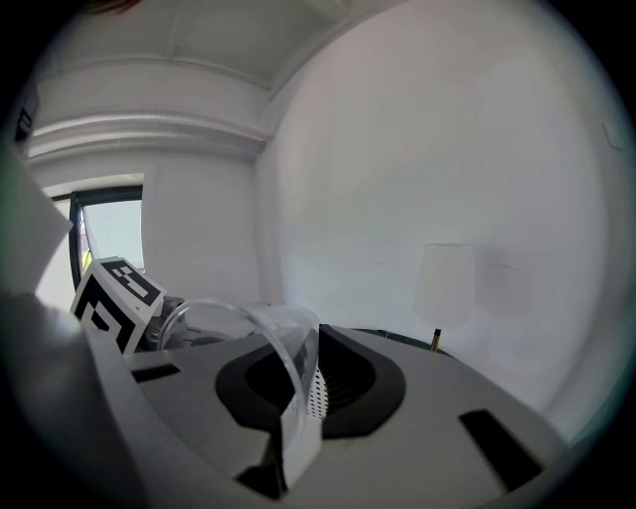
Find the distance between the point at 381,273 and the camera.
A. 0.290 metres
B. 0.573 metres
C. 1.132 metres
B.
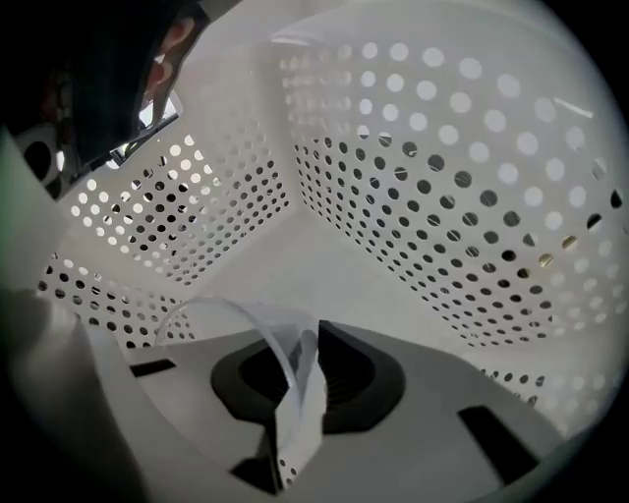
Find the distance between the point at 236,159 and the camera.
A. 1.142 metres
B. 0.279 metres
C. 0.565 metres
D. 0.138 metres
D.
